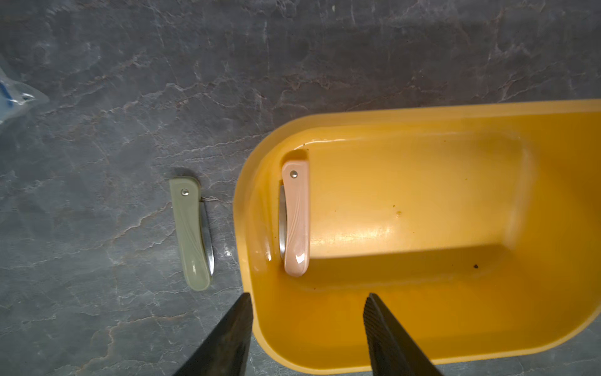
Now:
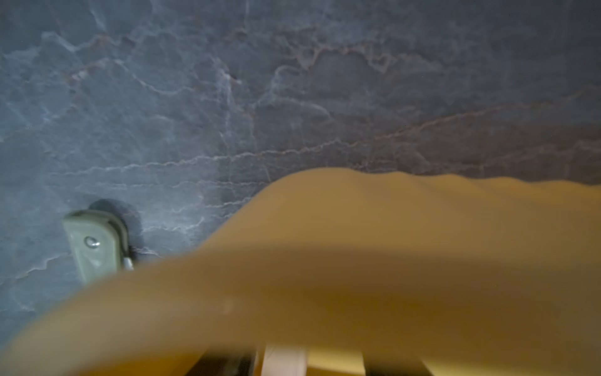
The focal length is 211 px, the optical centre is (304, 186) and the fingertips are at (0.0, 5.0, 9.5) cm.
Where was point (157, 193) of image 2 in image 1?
[221, 160]
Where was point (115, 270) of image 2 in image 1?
[197, 209]
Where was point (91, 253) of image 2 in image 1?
[184, 200]
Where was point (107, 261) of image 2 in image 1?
[192, 204]
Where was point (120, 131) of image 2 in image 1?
[202, 128]
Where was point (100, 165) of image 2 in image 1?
[188, 149]
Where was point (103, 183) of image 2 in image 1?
[189, 159]
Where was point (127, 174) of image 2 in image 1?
[204, 152]
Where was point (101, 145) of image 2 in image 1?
[190, 137]
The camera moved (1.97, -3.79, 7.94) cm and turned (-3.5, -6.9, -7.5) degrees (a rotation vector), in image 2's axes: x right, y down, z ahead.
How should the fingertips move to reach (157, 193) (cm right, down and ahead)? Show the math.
In image 1: (221, 160)
Lens distortion: small
Without the rotation = (221, 160) rotated by (3.5, 6.9, 7.5) degrees = (253, 139)
Disparity in x = 253 - 157 = 96 px
Pixels from centre = 253 - 304 = -51 px
Depth = (focal length · move right - pixels from centre · move ahead) / disparity = (211 · 1.97 - (-51) · 7.94) / 96 = (415.67 - (-404.94)) / 96 = 820.61 / 96 = 8.5 cm
Right of the camera = (x - centre x) · depth / focal length = (157 - 304) · 8.5 / 211 = -5.9 cm
Down from the camera = (y - centre y) · depth / focal length = (193 - 186) · 8.5 / 211 = 0.3 cm
From the fingertips = (right, down, depth) - fingertips = (-5.9, 0.3, 8.5) - (0.0, 5.0, 9.5) = (-5.9, -4.7, -1.0) cm
Would the fingertips close on that exact spot? no
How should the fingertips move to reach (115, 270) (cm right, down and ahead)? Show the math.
In image 1: (197, 209)
Lens distortion: small
Without the rotation = (197, 209) rotated by (3.5, 6.9, 7.5) degrees = (226, 183)
Disparity in x = 226 - 115 = 111 px
Pixels from centre = 226 - 304 = -78 px
Depth = (focal length · move right - pixels from centre · move ahead) / disparity = (211 · 1.97 - (-78) · 7.94) / 111 = (415.67 - (-619.32)) / 111 = 1034.99 / 111 = 9.3 cm
Right of the camera ≈ -8.3 cm
Down from the camera ≈ 3.5 cm
From the fingertips = (right, down, depth) - fingertips = (-8.3, 3.5, 9.3) - (0.0, 5.0, 9.5) = (-8.3, -1.5, -0.2) cm
Would the fingertips close on that exact spot? no
